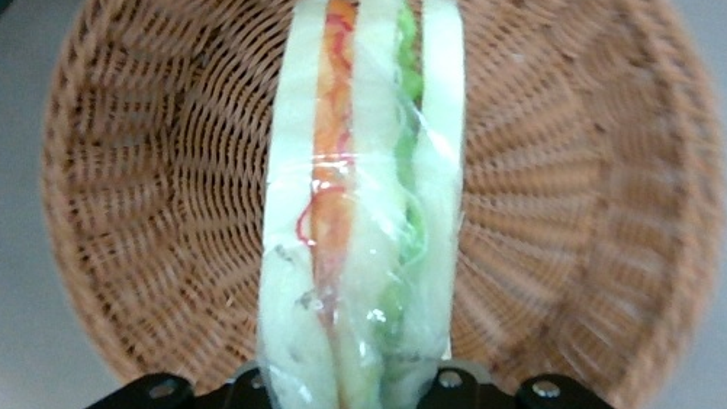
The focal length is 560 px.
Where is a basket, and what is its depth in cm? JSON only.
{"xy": [584, 163], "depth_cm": 26.4}
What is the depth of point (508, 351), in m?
0.281
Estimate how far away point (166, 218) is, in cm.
29.1
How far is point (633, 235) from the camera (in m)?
0.250
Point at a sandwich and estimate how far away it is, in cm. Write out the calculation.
Location: (360, 219)
Edge pixels: (264, 232), (456, 244)
Size in pixels = √((456 - 264)² + (244 - 232)²) = 192 px
Actual size ≈ 3.9 cm
Distance from the camera = focal length · actual size / size in pixels = 560 · 3.9 / 192 = 11.4 cm
